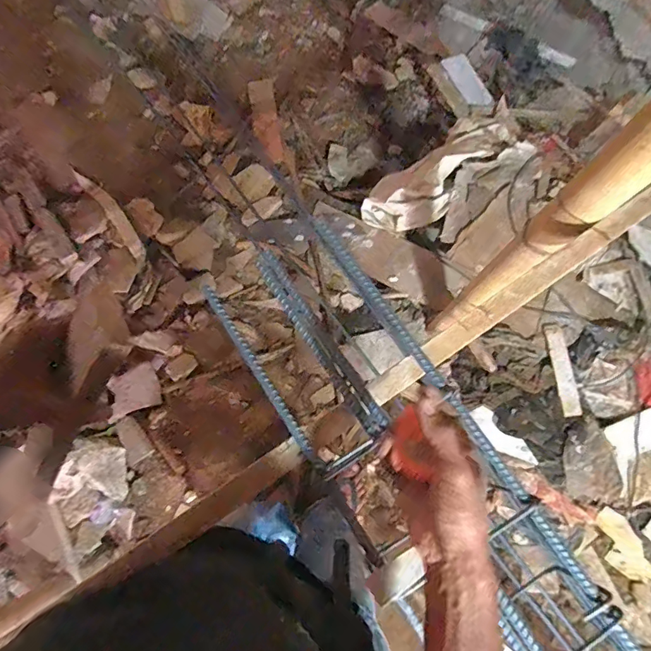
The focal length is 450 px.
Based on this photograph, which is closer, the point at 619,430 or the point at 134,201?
the point at 619,430

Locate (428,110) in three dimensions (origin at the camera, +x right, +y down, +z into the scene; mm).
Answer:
(396, -830, 1725)

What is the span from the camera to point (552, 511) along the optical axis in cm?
124.4

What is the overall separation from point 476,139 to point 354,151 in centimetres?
47.6

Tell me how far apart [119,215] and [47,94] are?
1.920ft

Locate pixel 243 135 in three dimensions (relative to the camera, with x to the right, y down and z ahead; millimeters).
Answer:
(-308, -715, 1685)

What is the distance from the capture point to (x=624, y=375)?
4.184 feet

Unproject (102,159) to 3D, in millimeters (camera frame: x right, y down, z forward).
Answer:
(-821, -610, 1644)

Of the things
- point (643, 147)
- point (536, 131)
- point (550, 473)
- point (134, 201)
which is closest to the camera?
point (643, 147)

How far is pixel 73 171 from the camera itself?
161.2 centimetres

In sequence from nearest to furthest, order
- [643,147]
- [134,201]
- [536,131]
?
[643,147] < [536,131] < [134,201]

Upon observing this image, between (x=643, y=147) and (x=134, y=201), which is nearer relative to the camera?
(x=643, y=147)

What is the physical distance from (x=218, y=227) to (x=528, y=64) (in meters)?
1.330

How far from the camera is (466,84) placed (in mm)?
1494

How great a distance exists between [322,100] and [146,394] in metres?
1.252

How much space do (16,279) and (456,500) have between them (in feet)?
5.114

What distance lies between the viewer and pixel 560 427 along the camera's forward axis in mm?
1250

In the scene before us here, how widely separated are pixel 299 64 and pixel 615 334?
1480 millimetres

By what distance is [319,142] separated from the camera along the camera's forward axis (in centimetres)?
168.3

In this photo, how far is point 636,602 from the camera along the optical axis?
1202 mm

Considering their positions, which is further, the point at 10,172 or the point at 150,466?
the point at 10,172

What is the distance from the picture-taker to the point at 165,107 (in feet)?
5.568

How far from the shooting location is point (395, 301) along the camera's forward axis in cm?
147.3
